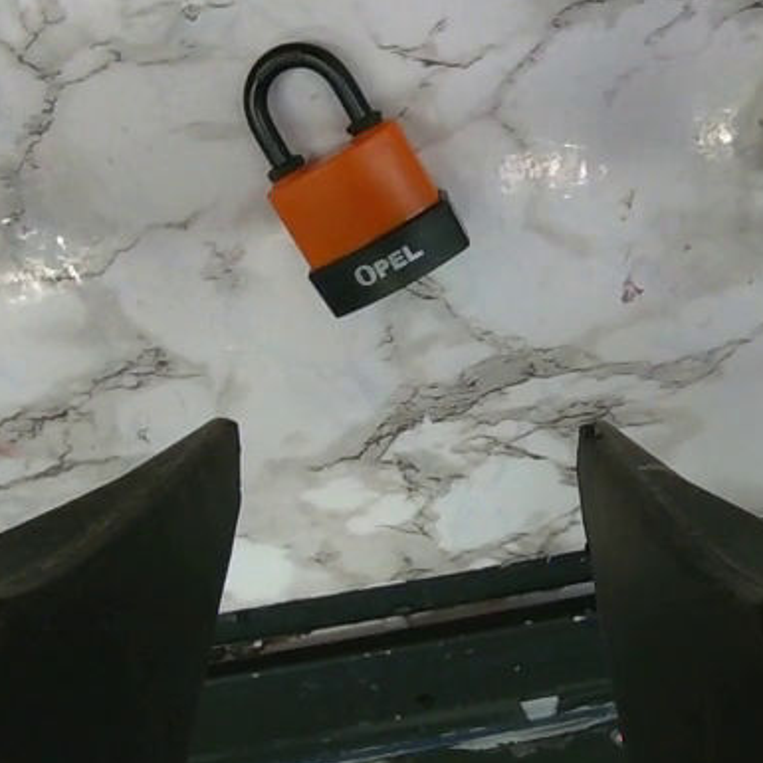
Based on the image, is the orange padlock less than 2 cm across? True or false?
false

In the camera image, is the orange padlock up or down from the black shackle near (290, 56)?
down

